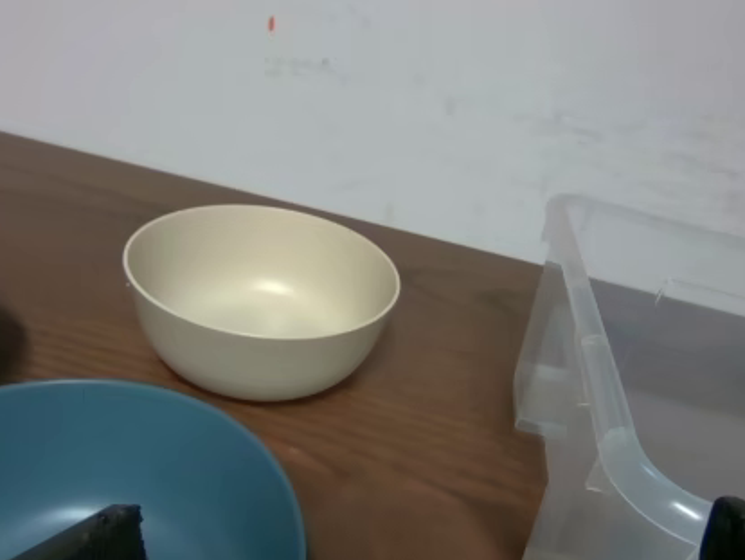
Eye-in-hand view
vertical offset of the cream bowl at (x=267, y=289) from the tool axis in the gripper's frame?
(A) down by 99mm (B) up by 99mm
(A) down by 99mm
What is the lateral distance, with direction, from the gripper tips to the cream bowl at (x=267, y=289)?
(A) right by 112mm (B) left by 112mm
(B) left by 112mm
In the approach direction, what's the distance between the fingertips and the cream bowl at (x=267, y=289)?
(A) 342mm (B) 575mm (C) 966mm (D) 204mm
(A) 342mm
